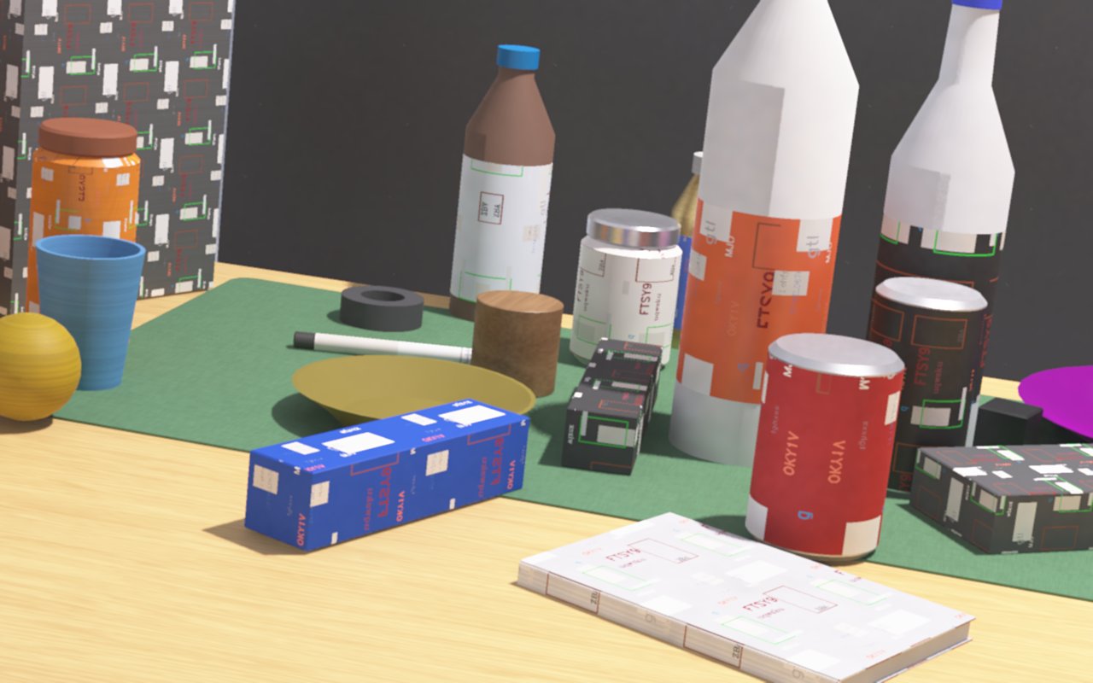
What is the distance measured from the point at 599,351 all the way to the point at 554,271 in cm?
60.5

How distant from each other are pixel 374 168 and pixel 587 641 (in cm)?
106.3

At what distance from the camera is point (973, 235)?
4.614ft

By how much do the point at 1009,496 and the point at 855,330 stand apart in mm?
774

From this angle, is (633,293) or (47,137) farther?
(633,293)

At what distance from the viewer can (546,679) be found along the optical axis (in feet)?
3.450

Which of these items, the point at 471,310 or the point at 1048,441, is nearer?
the point at 1048,441

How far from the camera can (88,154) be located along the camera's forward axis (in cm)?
144.6

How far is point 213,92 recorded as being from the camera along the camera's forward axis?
1.658 metres

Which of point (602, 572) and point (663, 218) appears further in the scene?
point (663, 218)

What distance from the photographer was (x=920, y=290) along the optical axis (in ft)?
4.477

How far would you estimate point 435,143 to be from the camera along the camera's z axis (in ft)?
6.854

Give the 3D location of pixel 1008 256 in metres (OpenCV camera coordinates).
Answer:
(0.402, -0.074, 2.005)

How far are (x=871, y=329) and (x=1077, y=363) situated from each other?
0.692 m

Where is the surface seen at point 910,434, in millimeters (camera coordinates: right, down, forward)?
(215, 55, 1360)

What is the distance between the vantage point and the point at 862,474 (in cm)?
123.5

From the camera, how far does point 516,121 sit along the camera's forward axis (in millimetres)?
1651
